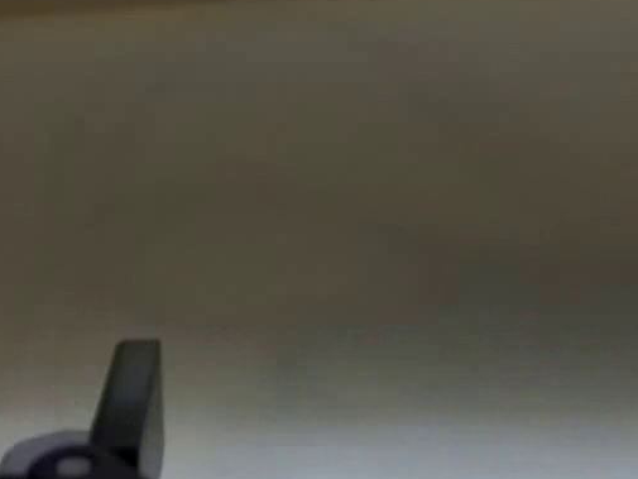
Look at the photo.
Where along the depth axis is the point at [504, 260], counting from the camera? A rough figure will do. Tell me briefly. 25 cm.
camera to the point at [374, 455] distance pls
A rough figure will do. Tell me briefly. Its depth is about 22 cm.
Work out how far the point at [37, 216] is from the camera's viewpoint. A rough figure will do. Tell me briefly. Around 27 cm.
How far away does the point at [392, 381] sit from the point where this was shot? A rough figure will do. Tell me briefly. Roughly 23 cm.
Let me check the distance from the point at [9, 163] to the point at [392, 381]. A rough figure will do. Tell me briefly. Estimated: 13 cm.
